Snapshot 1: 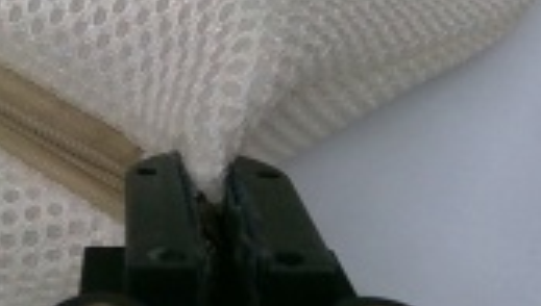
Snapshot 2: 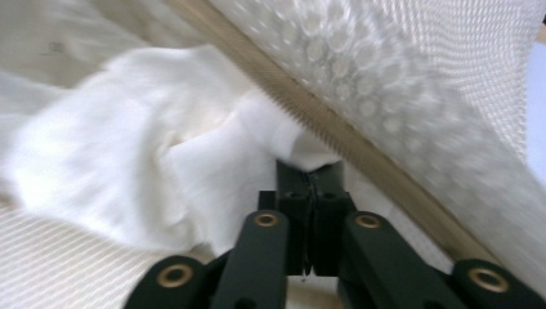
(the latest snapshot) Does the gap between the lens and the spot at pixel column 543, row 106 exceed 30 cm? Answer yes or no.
No.
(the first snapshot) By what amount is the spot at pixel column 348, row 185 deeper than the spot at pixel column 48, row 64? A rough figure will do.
My estimate is 4 cm.
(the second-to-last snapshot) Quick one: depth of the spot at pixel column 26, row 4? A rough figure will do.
About 12 cm from the camera.
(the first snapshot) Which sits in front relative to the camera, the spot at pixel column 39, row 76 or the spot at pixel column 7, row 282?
The spot at pixel column 7, row 282 sits closer.
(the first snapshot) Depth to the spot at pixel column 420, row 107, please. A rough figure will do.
About 19 cm.
